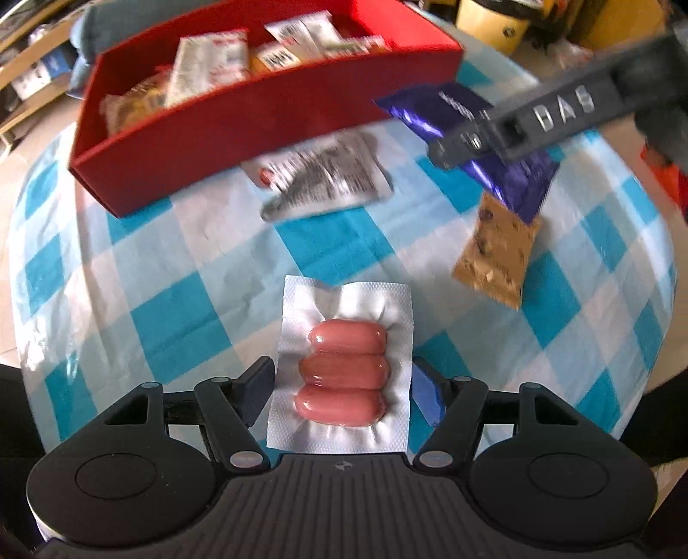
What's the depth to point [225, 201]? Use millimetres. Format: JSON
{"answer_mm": 202}

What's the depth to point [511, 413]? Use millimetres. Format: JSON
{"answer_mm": 84}

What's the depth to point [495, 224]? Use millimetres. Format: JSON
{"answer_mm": 201}

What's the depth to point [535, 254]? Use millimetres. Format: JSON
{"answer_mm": 206}

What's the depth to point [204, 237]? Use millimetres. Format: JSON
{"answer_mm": 193}

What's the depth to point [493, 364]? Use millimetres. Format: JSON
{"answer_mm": 180}

